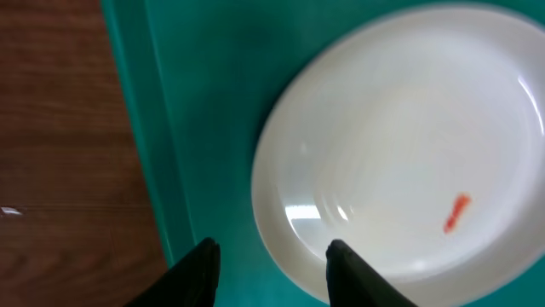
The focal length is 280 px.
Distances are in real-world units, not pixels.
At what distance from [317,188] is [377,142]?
4.6cm

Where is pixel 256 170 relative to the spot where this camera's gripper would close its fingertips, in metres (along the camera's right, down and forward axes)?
(-0.009, -0.024, 0.072)

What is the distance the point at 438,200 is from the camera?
179mm

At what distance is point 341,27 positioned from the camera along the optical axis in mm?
142

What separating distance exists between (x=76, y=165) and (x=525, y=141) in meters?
0.28

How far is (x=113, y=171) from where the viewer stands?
17.2 cm

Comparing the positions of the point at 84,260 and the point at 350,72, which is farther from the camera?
the point at 84,260

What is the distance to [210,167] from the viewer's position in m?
0.17

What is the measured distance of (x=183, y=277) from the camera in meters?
0.07

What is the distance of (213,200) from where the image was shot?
0.582 feet

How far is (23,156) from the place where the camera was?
6.61 inches

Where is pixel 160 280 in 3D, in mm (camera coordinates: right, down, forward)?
(-26, 30, 64)

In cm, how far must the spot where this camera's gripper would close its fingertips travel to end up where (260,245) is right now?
9.9

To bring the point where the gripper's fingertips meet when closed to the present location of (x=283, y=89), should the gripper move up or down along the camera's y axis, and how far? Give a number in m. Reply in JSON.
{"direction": "up", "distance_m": 0.069}

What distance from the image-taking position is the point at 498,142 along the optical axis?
0.17 metres

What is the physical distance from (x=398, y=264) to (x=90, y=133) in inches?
8.70

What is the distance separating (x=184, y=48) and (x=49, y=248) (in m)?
0.17

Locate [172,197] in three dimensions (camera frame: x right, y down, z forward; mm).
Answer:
(-63, 26, 171)

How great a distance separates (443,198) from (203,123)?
158mm

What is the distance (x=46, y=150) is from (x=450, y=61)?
239 mm

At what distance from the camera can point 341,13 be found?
14.0 centimetres

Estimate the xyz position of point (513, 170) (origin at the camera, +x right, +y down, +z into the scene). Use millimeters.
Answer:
(150, 10, 171)

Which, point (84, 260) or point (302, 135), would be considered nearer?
point (302, 135)

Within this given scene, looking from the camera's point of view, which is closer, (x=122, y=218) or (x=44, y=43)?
(x=44, y=43)

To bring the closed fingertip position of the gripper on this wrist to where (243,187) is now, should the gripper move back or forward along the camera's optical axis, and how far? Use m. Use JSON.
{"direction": "forward", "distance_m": 0.079}
